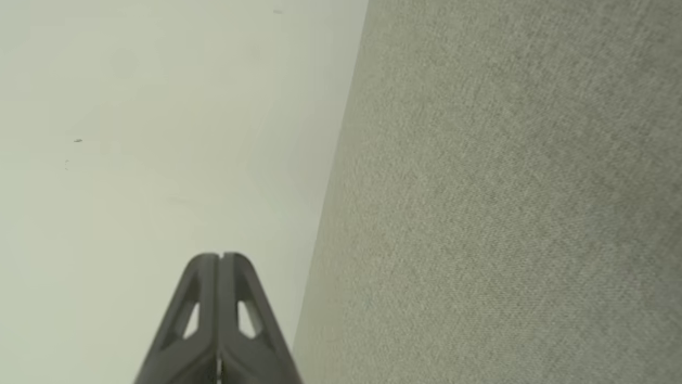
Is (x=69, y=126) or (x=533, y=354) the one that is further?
(x=69, y=126)

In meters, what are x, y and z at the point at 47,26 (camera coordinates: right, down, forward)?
(-0.270, -0.155, 0.457)

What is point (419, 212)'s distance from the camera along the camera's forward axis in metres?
0.27

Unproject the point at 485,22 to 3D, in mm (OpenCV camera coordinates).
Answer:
(54, -65, 220)

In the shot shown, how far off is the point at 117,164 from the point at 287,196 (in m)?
0.20

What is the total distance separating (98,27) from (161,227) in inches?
9.13

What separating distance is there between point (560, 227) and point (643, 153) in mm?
35

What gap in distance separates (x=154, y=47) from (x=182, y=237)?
0.23 m

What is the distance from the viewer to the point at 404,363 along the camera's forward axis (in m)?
0.27

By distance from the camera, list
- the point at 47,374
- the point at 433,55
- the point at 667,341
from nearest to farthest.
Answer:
the point at 667,341 < the point at 433,55 < the point at 47,374

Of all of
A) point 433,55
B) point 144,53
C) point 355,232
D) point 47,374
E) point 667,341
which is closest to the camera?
point 667,341

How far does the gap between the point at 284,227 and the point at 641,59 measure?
0.51 meters

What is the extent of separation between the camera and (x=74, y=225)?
1.845 feet

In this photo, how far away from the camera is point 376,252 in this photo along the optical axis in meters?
0.32

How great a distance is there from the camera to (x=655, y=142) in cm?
14.6

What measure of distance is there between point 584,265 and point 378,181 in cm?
16.6

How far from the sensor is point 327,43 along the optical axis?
536 millimetres

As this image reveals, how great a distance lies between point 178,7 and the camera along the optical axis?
48.2cm

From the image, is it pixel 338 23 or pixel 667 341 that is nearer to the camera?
pixel 667 341

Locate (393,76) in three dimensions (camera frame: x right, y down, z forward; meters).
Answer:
(0.028, -0.065, 0.316)

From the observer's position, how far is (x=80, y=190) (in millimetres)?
545

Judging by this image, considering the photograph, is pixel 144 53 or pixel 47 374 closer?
pixel 144 53

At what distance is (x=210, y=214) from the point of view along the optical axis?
1.980 ft
